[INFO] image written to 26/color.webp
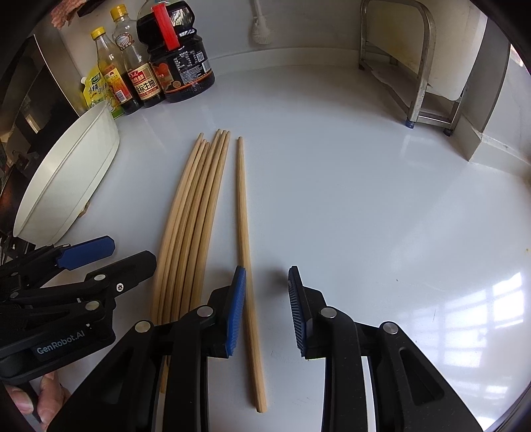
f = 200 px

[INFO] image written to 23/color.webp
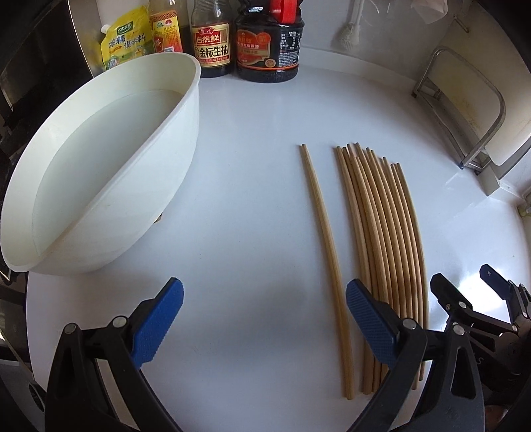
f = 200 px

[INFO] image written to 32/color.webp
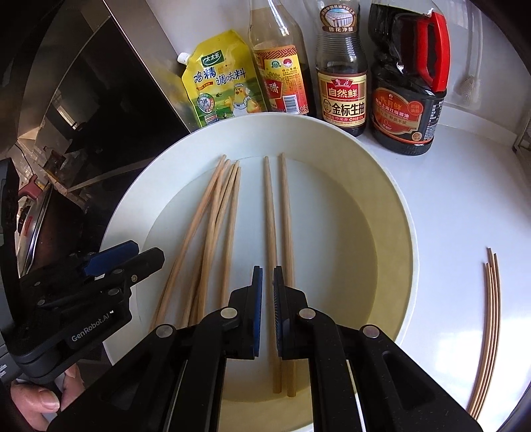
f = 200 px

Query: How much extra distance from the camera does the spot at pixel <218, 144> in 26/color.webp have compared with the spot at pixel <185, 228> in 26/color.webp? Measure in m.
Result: 0.044
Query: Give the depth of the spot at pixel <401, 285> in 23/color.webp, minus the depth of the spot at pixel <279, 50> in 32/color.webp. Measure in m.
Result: -0.022
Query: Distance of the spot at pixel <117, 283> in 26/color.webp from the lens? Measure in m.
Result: 0.088
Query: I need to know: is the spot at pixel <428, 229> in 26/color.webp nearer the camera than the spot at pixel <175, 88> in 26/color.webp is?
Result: Yes.
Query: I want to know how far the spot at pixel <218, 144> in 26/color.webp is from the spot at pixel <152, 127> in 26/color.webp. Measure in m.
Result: 0.165
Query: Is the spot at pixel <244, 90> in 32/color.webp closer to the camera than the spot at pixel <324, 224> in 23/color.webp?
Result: No.
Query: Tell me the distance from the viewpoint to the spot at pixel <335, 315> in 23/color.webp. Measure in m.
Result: 0.135
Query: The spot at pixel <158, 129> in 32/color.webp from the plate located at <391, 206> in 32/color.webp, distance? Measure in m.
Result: 0.354
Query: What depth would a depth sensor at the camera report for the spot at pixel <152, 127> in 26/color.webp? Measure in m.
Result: 0.264
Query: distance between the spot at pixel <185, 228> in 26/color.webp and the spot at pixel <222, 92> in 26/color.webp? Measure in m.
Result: 0.254
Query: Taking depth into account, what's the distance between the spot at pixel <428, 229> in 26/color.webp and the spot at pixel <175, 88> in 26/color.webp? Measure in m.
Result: 0.399
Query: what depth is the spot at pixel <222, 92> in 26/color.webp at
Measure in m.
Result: 0.278
